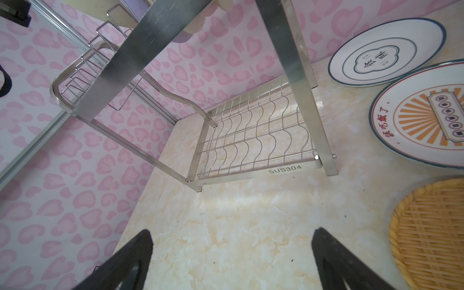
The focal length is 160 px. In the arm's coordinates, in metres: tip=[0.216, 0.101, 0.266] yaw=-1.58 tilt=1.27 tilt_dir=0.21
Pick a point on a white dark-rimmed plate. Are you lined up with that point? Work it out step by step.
White dark-rimmed plate: pixel (416, 113)
Where the gripper would land if lowered straight down: (327, 276)
Gap right in the image ≈ 0.231 m
Gap up in the image ≈ 0.205 m
Image right, in the arm's axes = (cos(yaw), sin(yaw)) = (cos(-1.58), sin(-1.58)) = (-0.009, -1.000)
Image up, in the arm's axes = (-sin(yaw), cos(yaw)) = (1.000, -0.009)
Move = gap right × image right + gap up × image up = 0.231 × (-0.009, -1.000) + 0.205 × (1.000, -0.009) = (0.203, -0.233) m
Goal = tip + move = (0.216, 0.101) + (0.203, -0.233) = (0.419, -0.132) m
Length of the move = √(0.203² + (-0.233)²) = 0.309 m
Lined up (within 0.02 m)? 0.309 ≥ 0.02, so no
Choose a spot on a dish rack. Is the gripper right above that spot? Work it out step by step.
Dish rack: pixel (257, 138)
Where the gripper would land if lowered straight down: (327, 276)
Gap right in the image ≈ -0.074 m
Gap up in the image ≈ 0.316 m
Image right, in the arm's axes = (cos(yaw), sin(yaw)) = (cos(-1.58), sin(-1.58)) = (-0.009, -1.000)
Image up, in the arm's axes = (-sin(yaw), cos(yaw)) = (1.000, -0.009)
Move = gap right × image right + gap up × image up = -0.074 × (-0.009, -1.000) + 0.316 × (1.000, -0.009) = (0.317, 0.071) m
Goal = tip + move = (0.216, 0.101) + (0.317, 0.071) = (0.533, 0.172) m
Length of the move = √(0.317² + 0.071²) = 0.325 m
Lined up (within 0.02 m)? 0.325 ≥ 0.02, so no
